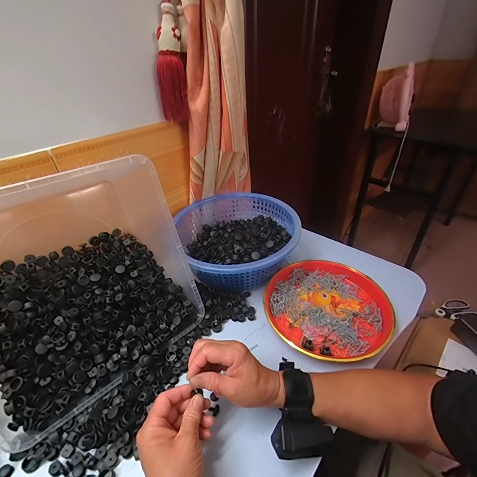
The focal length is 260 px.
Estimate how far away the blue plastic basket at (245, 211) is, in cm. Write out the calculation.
Opposite edges: (175, 227), (302, 228)
True size: about 28.2 cm
Size in the image = sqrt((302 - 175)^2 + (228 - 227)^2) = 127 px
Depth = focal length * true size / size in the image = 260 * 28.2 / 127 = 57.7 cm
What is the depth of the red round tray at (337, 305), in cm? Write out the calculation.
Opposite edges: (265, 311), (394, 312)
True size: about 24.1 cm
Size in the image = sqrt((394 - 265)^2 + (312 - 311)^2) = 129 px
Depth = focal length * true size / size in the image = 260 * 24.1 / 129 = 48.6 cm
